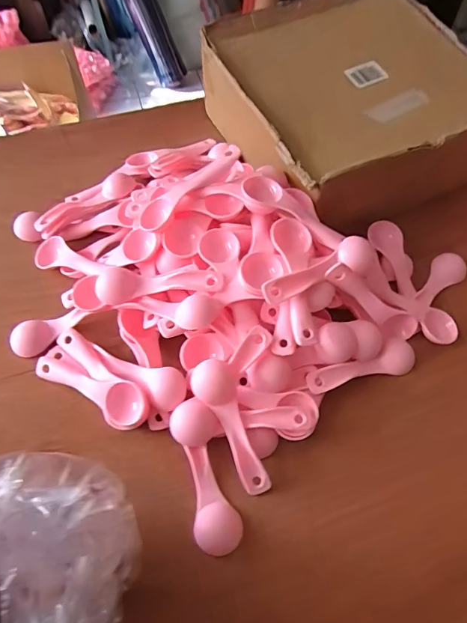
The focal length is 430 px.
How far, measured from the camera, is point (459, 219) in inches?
19.71

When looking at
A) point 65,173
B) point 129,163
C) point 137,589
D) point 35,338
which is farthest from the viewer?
point 65,173

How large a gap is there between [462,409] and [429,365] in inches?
1.94

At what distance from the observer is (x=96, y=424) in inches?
14.54

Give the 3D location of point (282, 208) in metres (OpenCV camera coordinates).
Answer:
(0.043, -0.089, 0.385)

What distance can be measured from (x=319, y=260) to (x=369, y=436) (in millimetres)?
157

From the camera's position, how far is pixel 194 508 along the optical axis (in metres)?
0.33

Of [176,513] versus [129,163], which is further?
[129,163]

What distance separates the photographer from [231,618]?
0.30 metres

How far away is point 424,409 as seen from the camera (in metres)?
0.37

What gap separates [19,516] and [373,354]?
0.30m

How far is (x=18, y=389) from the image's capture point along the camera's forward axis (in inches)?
15.35

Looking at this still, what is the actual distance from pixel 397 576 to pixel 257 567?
105mm

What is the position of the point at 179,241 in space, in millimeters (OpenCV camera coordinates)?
(-48, -63, 402)

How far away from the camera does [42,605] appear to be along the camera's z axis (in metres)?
0.23

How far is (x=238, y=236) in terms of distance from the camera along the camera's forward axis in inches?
15.89

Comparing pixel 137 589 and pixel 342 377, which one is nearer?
pixel 137 589

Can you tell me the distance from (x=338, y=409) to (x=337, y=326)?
72 millimetres

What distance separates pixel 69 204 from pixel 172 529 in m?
0.34

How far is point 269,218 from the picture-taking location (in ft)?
1.29

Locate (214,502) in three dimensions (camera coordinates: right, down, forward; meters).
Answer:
(-0.015, 0.150, 0.331)

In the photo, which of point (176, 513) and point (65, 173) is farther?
point (65, 173)

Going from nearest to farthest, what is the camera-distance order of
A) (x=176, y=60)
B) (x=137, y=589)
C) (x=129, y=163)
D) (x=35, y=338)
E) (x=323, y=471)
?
(x=137, y=589)
(x=323, y=471)
(x=35, y=338)
(x=129, y=163)
(x=176, y=60)
